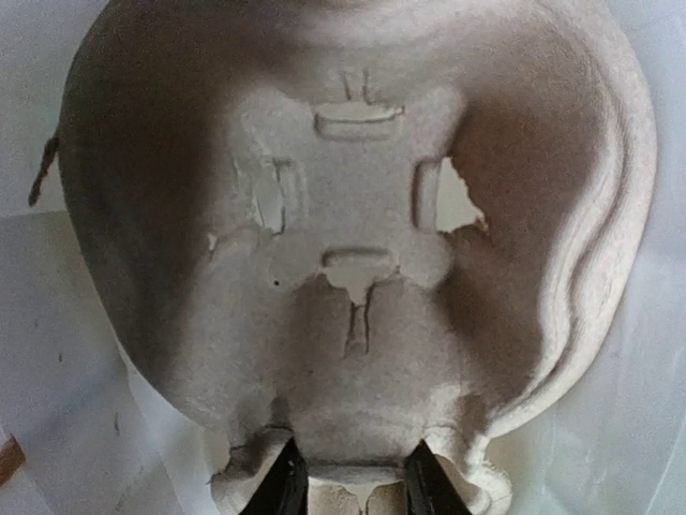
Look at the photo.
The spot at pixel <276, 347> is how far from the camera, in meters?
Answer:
~0.092 m
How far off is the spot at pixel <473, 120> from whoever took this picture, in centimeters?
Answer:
~7.5 cm
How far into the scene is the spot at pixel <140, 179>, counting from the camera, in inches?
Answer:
~2.5 in
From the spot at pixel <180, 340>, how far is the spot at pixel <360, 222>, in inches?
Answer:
~2.1 in
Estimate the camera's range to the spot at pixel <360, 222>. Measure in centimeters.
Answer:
~9.5 cm
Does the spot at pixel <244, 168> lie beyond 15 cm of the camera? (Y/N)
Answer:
N
